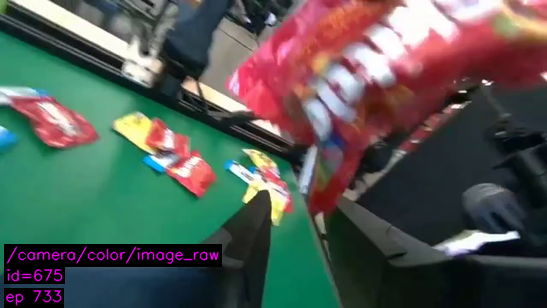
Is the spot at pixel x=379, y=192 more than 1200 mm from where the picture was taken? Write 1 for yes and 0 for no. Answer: 1
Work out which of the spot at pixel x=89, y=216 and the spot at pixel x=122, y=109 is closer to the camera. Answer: the spot at pixel x=89, y=216
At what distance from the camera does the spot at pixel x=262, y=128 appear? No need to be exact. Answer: 757 mm
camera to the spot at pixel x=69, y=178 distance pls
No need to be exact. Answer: 335 mm
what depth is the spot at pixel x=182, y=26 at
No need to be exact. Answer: 483 mm
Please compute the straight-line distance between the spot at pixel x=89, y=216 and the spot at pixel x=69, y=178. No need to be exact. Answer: 57 mm
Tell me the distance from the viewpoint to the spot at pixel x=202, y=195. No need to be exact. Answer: 460 mm
